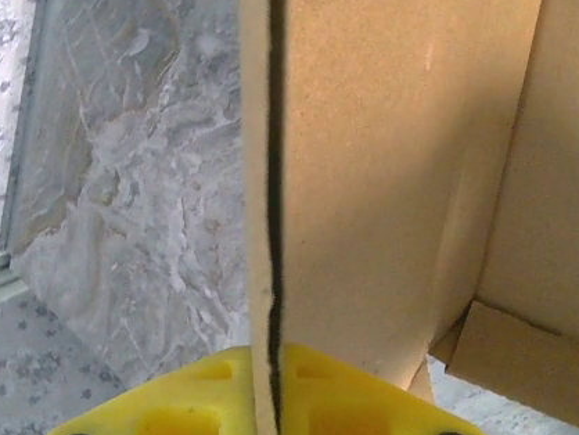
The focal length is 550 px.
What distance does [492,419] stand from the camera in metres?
0.36

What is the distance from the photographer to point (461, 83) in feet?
0.61

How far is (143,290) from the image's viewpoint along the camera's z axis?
503 mm

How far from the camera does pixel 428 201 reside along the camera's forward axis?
0.20m

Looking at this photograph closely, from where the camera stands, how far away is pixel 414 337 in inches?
9.82

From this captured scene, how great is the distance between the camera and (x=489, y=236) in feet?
1.00

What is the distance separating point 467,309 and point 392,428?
0.905 feet

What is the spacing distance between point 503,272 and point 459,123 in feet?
0.46

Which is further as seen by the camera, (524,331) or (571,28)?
(524,331)

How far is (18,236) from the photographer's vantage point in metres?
0.59

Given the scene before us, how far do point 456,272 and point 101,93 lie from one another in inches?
12.90

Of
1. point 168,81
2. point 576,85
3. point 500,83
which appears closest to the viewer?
point 500,83

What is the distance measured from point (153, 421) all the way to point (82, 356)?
1.999 feet

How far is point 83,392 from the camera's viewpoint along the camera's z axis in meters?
0.59

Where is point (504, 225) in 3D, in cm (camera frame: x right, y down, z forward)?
(11.5, 0.4, 29.9)

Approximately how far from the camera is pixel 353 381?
0.257 feet

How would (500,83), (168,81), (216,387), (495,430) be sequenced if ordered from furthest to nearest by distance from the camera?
(168,81) → (495,430) → (500,83) → (216,387)

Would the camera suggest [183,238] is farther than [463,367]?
Yes

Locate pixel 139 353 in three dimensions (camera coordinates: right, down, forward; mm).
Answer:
(-148, 134, 536)

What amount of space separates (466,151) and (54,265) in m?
0.48

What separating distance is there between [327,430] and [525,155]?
240 millimetres

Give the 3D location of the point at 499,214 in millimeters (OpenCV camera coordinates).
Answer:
(111, -2, 297)

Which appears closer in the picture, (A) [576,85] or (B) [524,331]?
(A) [576,85]
